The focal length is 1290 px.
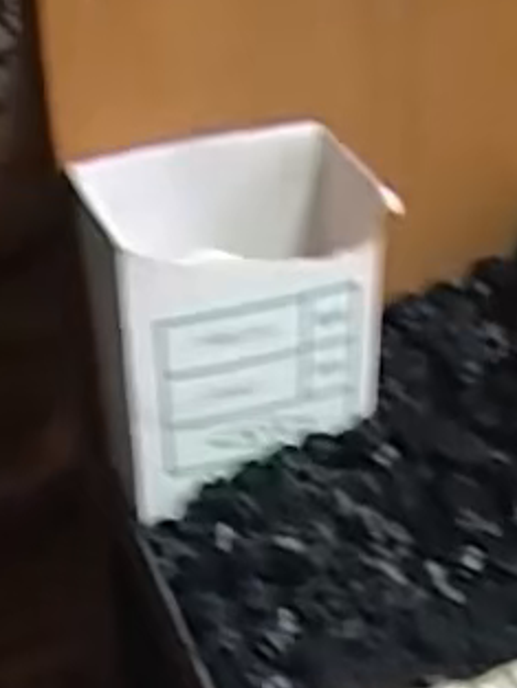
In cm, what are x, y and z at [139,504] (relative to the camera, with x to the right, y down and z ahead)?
(-5.4, 7.3, 57.9)

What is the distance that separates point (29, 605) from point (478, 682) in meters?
0.70

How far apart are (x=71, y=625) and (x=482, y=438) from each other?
2.053 feet

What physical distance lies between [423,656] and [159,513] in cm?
14.1

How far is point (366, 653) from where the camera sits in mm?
520

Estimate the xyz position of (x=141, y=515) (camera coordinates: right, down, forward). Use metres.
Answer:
(-0.053, 0.078, 0.583)

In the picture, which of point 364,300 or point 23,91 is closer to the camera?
point 364,300

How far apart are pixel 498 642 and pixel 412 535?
67mm

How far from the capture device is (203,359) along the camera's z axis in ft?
1.83

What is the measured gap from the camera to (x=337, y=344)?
57.3 centimetres

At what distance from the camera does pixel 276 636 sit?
511 millimetres

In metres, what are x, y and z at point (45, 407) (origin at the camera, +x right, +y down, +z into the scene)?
(-0.195, 0.058, 1.166)

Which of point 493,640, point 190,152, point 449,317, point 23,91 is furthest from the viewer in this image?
point 23,91

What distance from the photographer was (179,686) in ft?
3.67

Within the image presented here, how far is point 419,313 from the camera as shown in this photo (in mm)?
652

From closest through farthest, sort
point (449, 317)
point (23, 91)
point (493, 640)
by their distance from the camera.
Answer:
point (493, 640), point (449, 317), point (23, 91)

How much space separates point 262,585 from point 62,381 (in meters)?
0.65

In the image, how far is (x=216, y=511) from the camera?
0.58 m

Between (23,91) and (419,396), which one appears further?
(23,91)

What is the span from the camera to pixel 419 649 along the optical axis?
51.9 centimetres

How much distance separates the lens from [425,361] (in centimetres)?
62.4

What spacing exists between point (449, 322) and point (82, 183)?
0.20m
